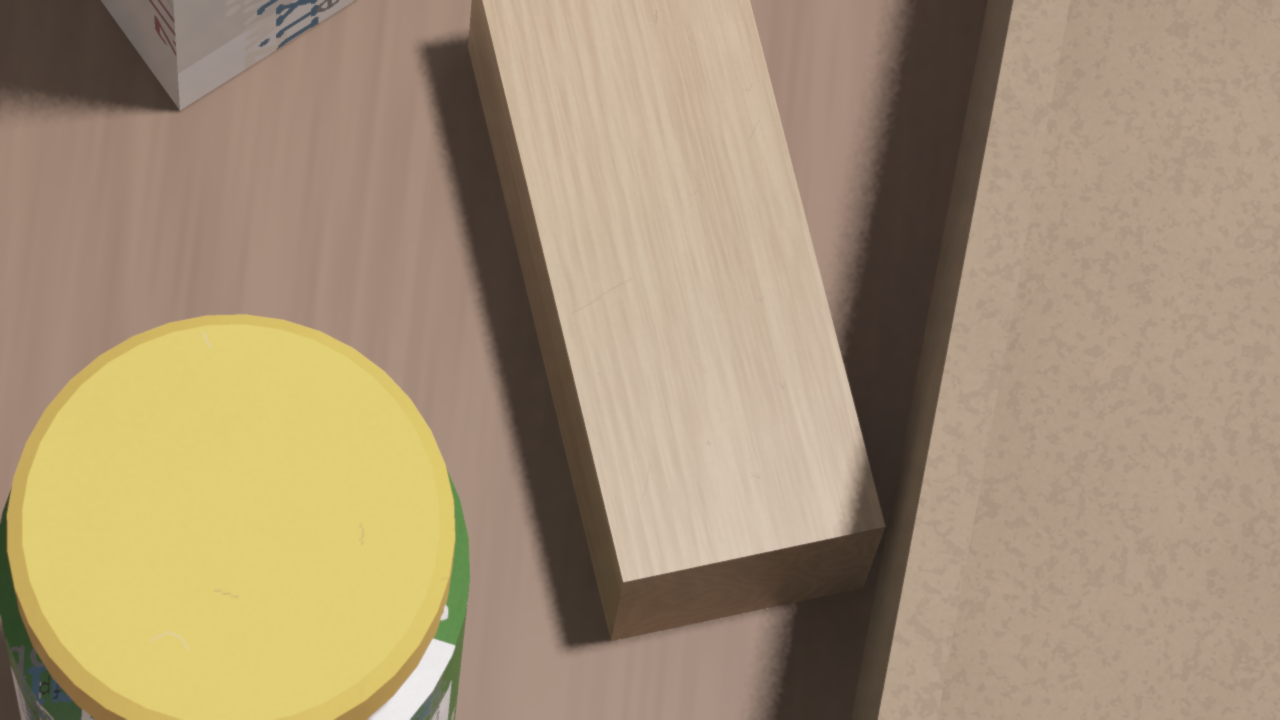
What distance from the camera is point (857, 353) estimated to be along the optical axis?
83.7cm

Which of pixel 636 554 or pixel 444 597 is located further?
pixel 636 554

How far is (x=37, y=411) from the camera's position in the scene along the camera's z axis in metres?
0.826

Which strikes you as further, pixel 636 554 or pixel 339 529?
pixel 636 554

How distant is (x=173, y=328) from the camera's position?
2.272 ft

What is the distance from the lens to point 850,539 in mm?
796

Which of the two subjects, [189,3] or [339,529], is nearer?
[339,529]

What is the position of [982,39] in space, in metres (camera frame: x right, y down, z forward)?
(0.054, -0.050, 0.847)

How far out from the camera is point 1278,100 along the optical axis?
0.851 metres

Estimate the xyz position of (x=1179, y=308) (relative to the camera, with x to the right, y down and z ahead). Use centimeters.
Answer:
(8.4, -0.8, 83.9)

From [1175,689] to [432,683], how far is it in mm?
162

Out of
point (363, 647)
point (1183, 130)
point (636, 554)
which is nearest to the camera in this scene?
point (363, 647)

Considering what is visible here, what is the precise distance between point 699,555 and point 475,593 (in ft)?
0.152

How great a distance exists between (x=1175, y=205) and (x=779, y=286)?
0.076m

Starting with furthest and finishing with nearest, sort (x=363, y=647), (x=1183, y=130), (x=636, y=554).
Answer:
(x=1183, y=130) > (x=636, y=554) > (x=363, y=647)

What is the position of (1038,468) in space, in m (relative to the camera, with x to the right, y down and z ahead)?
(0.061, 0.017, 0.830)

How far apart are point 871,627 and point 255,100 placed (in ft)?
0.422

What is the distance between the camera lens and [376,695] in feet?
2.241

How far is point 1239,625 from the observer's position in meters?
0.824

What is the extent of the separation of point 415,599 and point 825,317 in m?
0.138

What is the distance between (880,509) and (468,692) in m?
0.071

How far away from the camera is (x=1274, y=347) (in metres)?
0.838

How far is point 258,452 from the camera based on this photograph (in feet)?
2.255
